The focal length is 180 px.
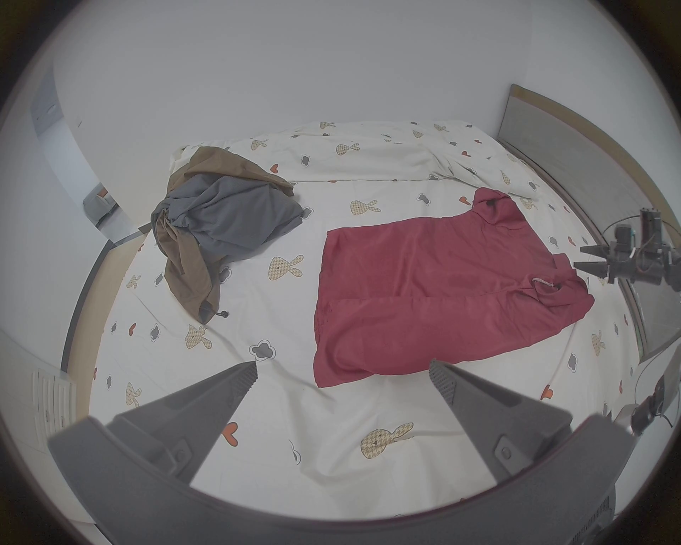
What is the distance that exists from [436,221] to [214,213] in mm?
496

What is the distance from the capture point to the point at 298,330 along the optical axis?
0.32 metres

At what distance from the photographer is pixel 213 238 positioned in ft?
1.09

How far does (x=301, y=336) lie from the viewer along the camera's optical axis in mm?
310

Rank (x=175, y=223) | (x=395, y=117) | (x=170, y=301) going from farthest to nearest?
(x=395, y=117) → (x=170, y=301) → (x=175, y=223)

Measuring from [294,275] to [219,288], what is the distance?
186mm

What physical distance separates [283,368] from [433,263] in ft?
1.12

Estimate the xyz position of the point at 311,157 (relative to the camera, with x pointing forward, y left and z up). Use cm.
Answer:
(59.6, 10.4, 42.1)

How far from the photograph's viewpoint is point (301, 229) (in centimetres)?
45.7

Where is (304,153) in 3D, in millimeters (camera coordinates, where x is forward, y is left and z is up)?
(609, 133, 450)

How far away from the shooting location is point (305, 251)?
0.41 metres

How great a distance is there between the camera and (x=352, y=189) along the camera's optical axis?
539 mm

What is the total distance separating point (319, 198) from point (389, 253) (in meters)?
0.28

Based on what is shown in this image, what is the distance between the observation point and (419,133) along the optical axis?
0.64m

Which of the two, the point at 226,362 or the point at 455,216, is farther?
the point at 455,216

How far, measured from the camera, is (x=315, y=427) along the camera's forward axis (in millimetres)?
216

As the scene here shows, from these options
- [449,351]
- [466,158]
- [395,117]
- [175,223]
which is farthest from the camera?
[395,117]

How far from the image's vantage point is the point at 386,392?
234 mm

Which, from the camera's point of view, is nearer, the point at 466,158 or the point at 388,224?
the point at 388,224

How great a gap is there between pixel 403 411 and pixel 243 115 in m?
1.28

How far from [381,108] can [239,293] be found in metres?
1.06

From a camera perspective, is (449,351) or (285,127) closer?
(449,351)

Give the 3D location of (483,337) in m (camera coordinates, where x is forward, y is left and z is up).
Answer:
(0.252, -0.240, -0.108)
